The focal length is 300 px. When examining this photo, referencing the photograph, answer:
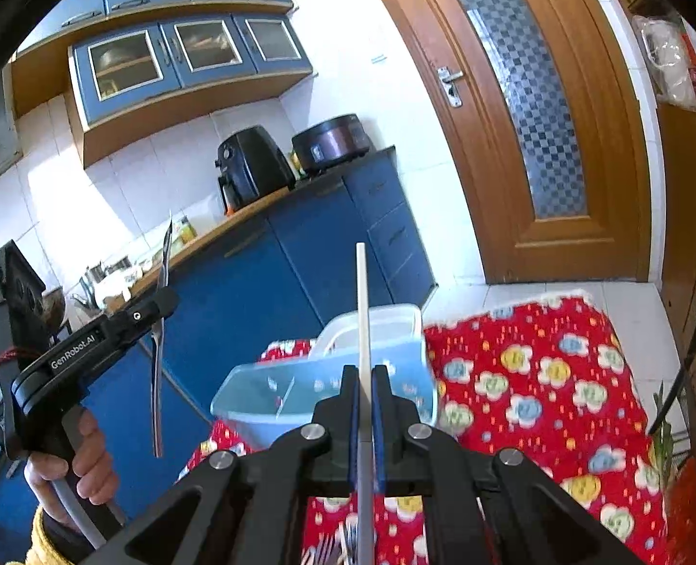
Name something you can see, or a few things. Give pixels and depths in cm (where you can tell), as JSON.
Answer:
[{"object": "white chopstick", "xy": [363, 302]}, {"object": "clear blue plastic bin", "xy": [265, 398]}, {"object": "red flowered cloth", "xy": [531, 374], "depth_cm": 27.2}]

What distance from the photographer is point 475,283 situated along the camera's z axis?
57.27 inches

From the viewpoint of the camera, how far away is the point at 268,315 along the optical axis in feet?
2.65

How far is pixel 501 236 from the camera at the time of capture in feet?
3.94

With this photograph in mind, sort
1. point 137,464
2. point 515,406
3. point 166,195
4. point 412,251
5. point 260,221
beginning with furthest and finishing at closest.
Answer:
point 412,251
point 166,195
point 260,221
point 137,464
point 515,406

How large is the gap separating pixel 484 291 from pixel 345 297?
2.497ft

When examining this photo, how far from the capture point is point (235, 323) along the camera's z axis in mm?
727

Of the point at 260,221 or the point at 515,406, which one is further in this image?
the point at 260,221

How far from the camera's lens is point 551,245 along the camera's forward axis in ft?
3.54

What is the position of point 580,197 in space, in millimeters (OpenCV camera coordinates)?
(936, -367, 903)

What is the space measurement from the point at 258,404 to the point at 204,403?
47.9 centimetres

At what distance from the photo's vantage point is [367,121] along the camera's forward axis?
1277 mm

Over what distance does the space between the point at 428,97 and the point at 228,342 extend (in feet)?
3.92

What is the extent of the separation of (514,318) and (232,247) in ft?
2.16

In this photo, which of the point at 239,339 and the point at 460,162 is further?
the point at 460,162

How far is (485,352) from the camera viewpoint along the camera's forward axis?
0.33 m

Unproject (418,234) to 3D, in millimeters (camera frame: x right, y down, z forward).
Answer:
(356, -246, 1467)

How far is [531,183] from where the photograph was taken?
1.01m
